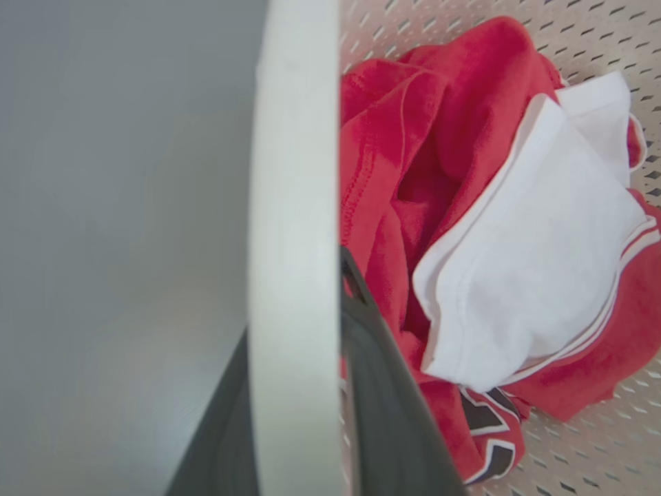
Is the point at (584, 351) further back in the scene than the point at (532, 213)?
Yes
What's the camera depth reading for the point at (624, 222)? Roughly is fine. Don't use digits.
Sixteen centimetres
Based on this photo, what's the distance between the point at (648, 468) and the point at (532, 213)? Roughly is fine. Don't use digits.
Thirteen centimetres
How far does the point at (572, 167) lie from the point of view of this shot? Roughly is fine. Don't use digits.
Fourteen centimetres
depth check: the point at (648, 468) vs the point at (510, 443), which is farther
The point at (648, 468)
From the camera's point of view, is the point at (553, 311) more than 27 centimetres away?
No
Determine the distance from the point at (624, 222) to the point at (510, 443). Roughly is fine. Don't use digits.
Eleven centimetres
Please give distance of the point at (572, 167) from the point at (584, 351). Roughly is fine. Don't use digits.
Nine centimetres
